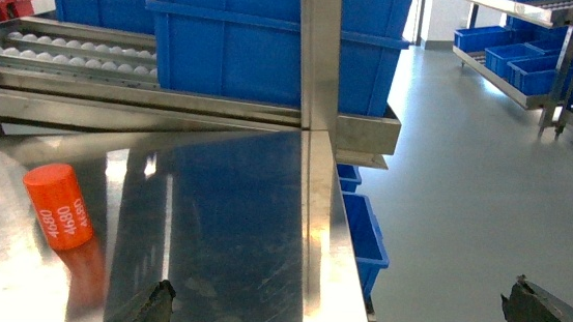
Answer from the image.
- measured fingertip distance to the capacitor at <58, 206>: 0.41 m
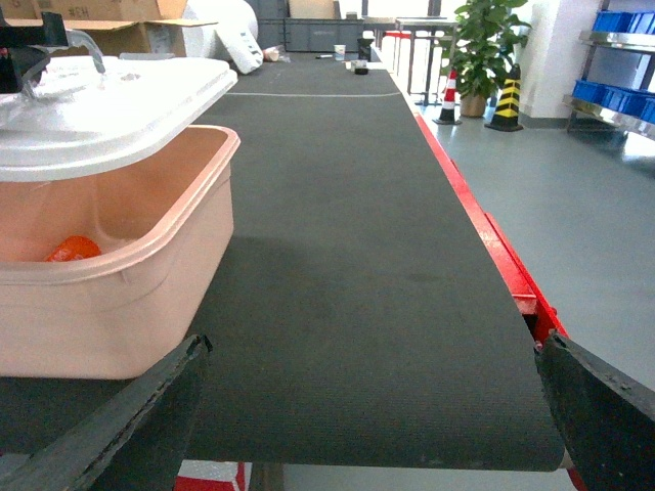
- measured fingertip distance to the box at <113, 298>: 0.25 m
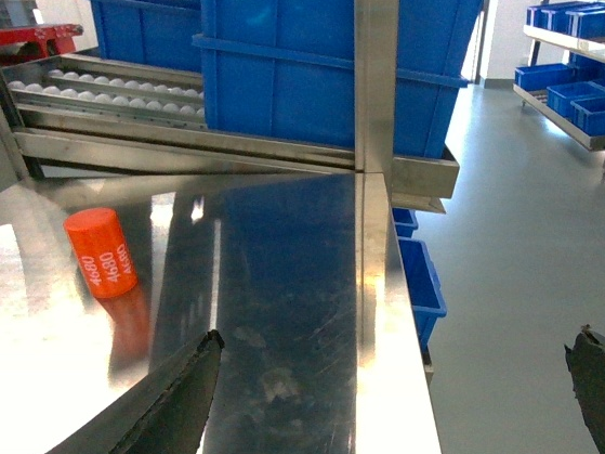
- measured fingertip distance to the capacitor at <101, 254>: 0.41 m
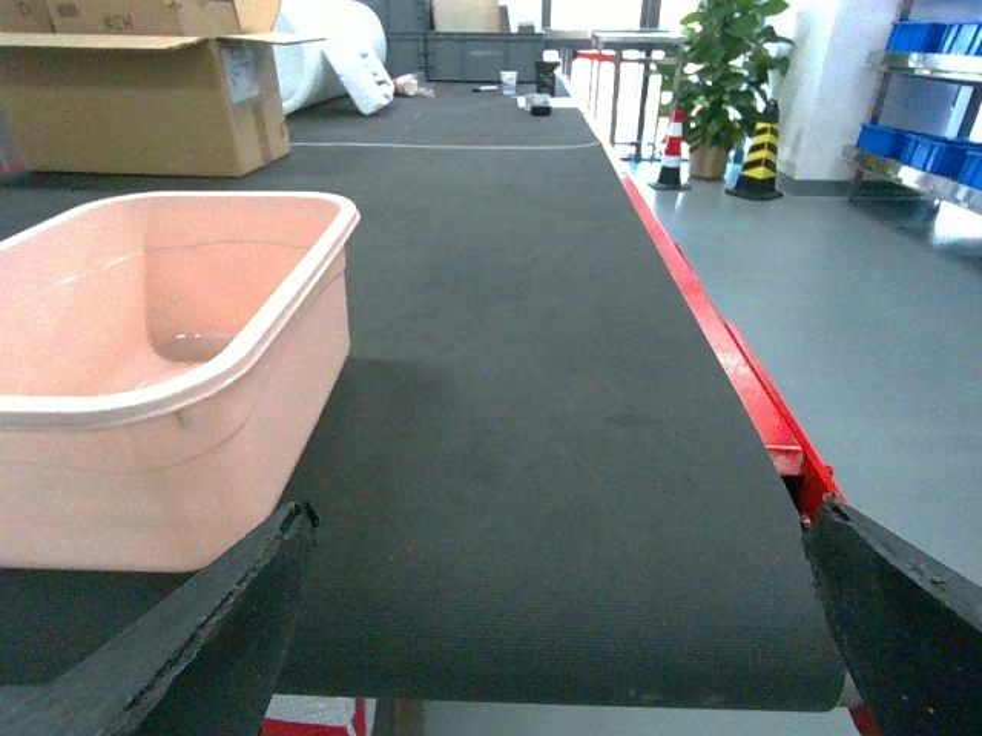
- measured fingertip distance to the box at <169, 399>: 0.22 m
